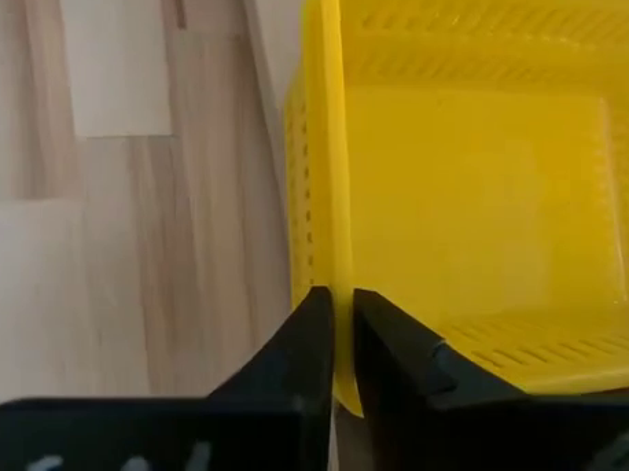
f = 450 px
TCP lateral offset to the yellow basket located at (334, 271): left: 3 mm
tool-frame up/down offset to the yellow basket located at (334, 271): up: 10 mm
